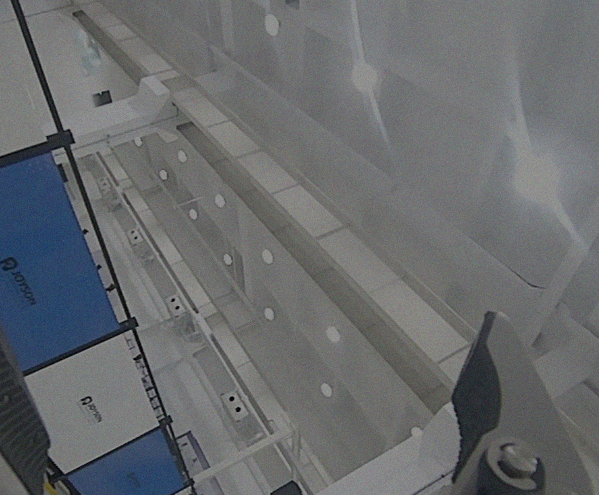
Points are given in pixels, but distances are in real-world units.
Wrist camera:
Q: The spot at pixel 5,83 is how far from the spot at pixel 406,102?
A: 6.27 m.
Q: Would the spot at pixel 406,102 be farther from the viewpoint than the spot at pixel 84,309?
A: Yes.
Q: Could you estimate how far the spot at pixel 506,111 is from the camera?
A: 6.45 m.
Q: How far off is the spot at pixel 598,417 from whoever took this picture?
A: 6.85 m.
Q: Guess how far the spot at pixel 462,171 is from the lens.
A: 7.27 m.
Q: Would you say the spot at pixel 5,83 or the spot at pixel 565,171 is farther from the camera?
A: The spot at pixel 565,171.
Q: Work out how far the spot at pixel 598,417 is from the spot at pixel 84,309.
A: 6.83 m.
